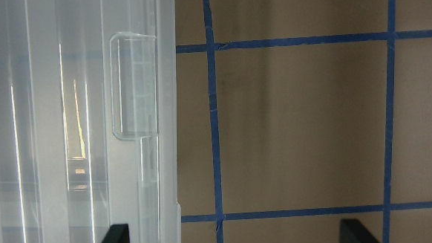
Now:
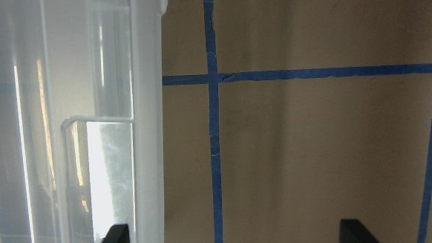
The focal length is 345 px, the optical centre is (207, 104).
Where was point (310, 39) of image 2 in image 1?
[286, 15]
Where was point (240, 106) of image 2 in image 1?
[232, 69]
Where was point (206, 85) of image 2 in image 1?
[205, 52]
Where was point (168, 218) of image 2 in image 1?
[176, 165]
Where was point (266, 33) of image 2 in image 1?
[251, 10]
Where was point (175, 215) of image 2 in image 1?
[181, 163]
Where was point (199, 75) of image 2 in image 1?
[199, 44]
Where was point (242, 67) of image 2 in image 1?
[233, 38]
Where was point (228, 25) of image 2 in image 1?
[221, 5]
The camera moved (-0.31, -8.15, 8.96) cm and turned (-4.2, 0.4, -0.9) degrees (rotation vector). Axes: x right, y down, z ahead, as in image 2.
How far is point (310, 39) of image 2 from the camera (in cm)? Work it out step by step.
In image 1: (286, 15)
Lens distortion: small
Without the rotation = (286, 15) rotated by (4.2, -0.4, 0.9) degrees = (287, -11)
Disparity in y = -11 - 39 = -50 px
Pixels from centre = -11 - 104 = -115 px
Depth = (focal length * move down - pixels from centre * move ahead) / disparity = (345 * (-8.15) - (-115) * 8.96) / (-50) = (-2811.75 - (-1030.4)) / (-50) = -1781.35 / (-50) = 35.6 cm
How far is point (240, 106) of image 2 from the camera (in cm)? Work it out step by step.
In image 1: (232, 69)
Lens distortion: small
Without the rotation = (232, 69) rotated by (4.2, -0.4, 0.9) degrees = (231, 44)
Disparity in y = 44 - 106 = -62 px
Pixels from centre = 44 - 104 = -60 px
Depth = (focal length * move down - pixels from centre * move ahead) / disparity = (345 * (-8.15) - (-60) * 8.96) / (-62) = (-2811.75 - (-537.6)) / (-62) = -2274.15 / (-62) = 36.7 cm
